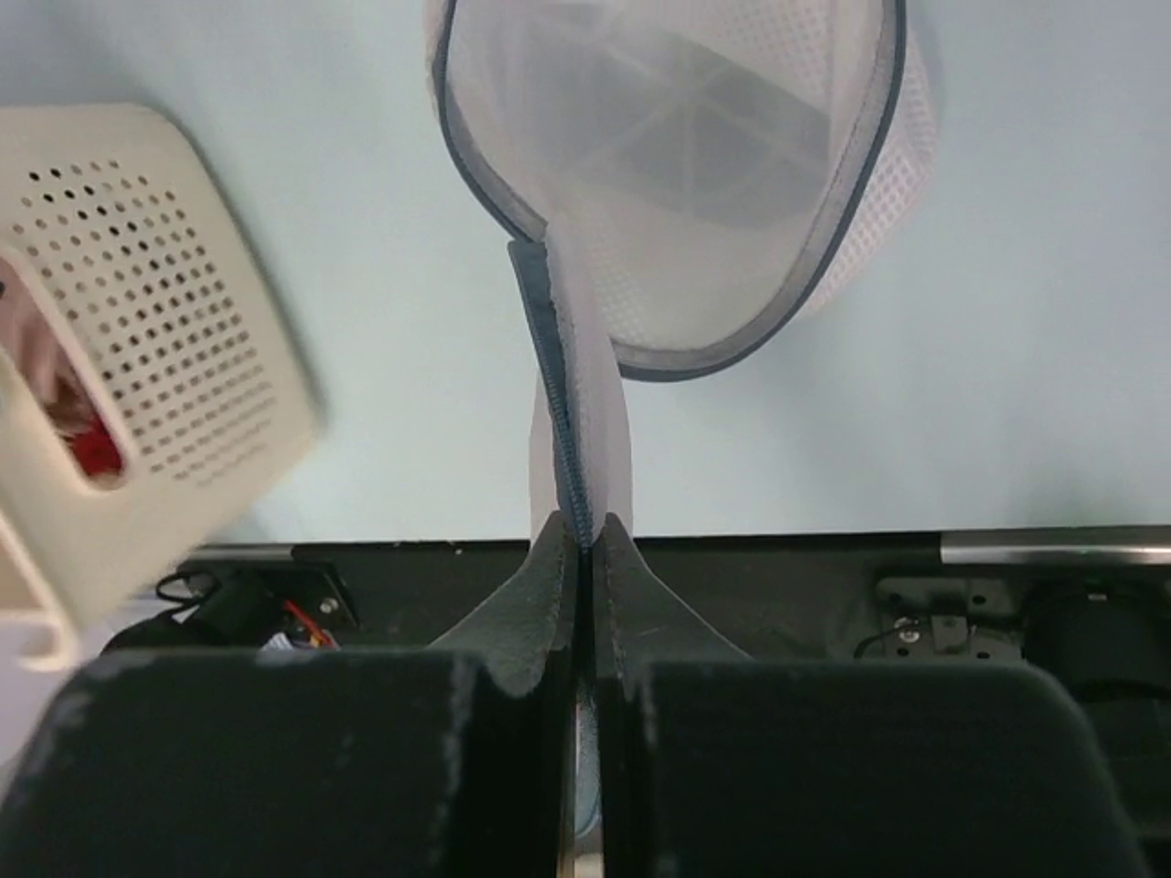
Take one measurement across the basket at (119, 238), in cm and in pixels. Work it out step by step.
Real size ≈ 25.6 cm
Opposite edges: (158, 116), (158, 575)
Size in pixels = 575 - 116 = 459 px
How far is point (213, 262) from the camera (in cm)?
40.4
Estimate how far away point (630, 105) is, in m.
0.311
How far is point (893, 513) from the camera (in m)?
0.375
